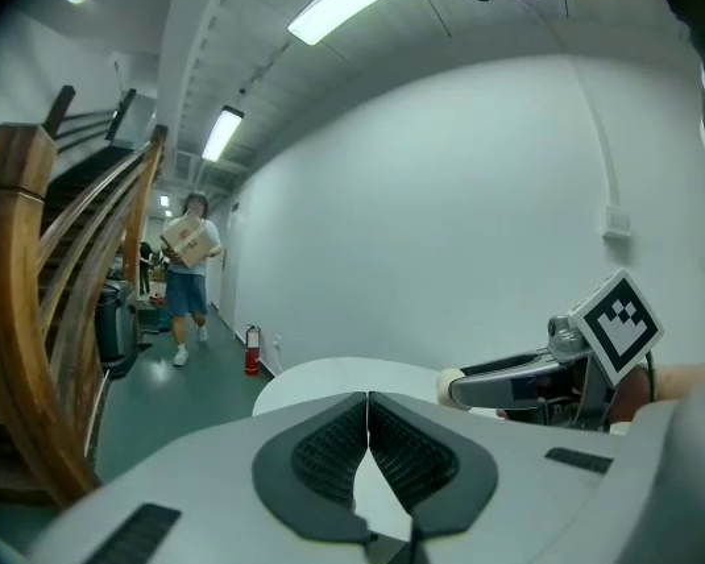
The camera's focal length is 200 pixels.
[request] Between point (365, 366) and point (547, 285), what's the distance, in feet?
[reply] approx. 2.1 feet
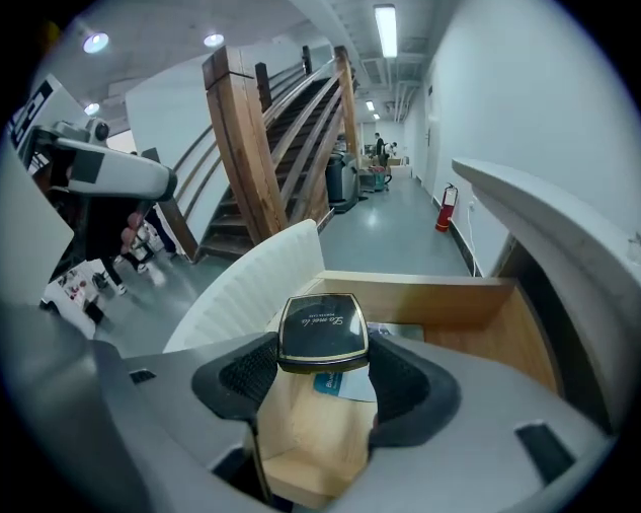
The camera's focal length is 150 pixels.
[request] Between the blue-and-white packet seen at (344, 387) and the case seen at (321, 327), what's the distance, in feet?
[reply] approx. 0.5 feet
